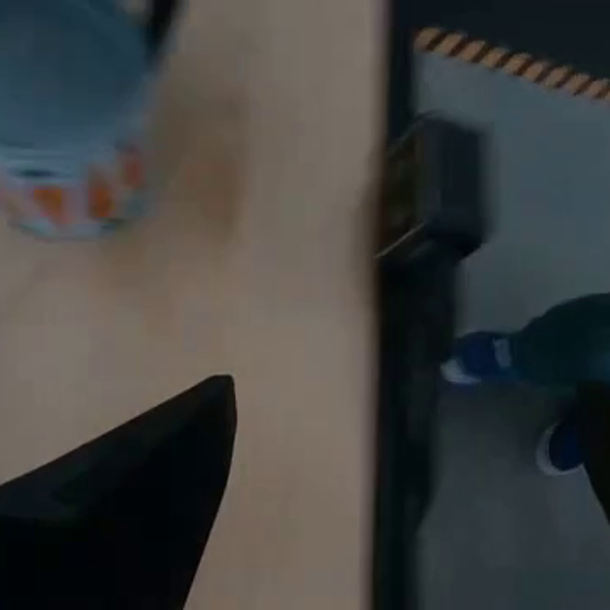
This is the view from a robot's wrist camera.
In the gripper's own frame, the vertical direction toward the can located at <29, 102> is up.
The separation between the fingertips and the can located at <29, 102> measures 13.9 cm.
